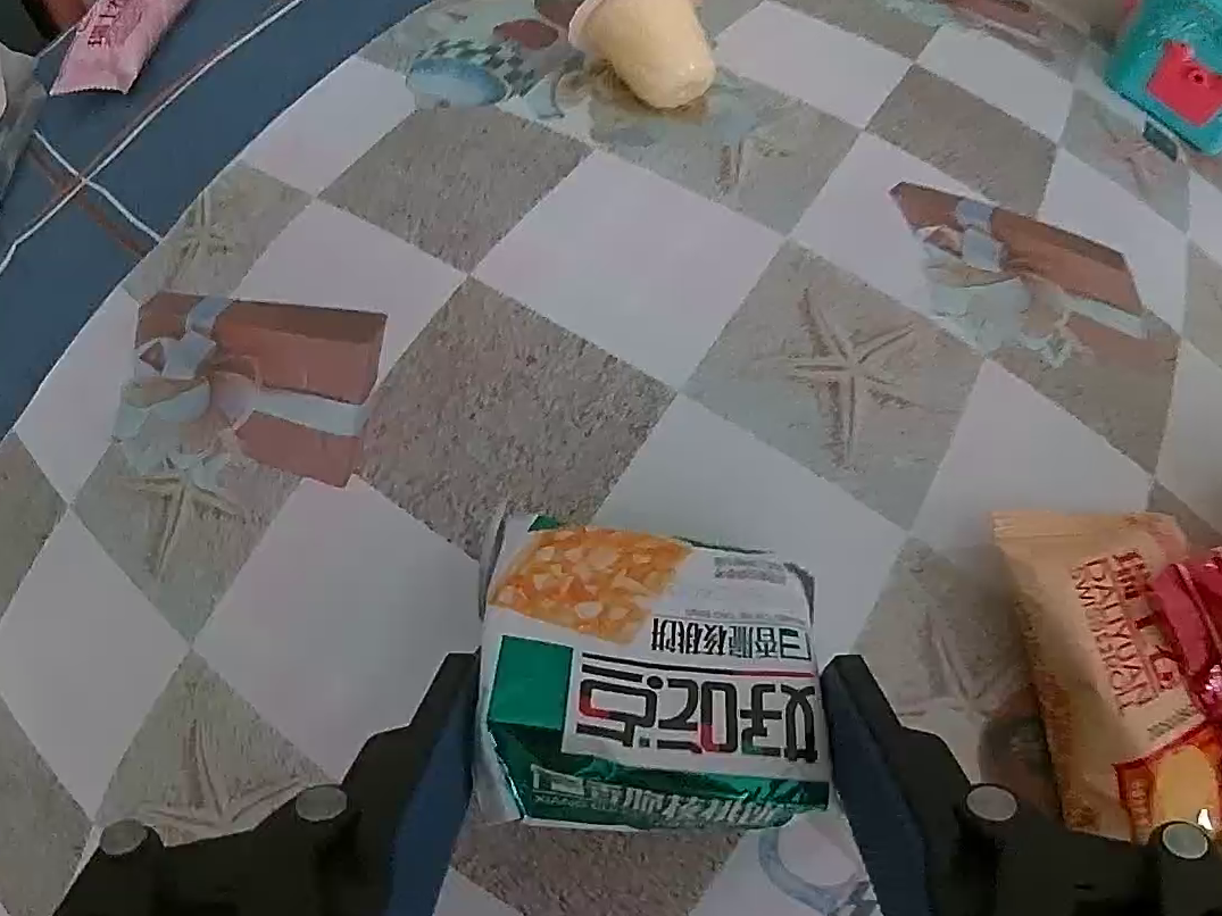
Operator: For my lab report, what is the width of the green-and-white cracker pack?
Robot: Looks like 0.056 m.
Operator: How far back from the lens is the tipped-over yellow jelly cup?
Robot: Looks like 0.181 m.
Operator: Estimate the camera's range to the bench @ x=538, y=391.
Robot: 0.170 m or so.
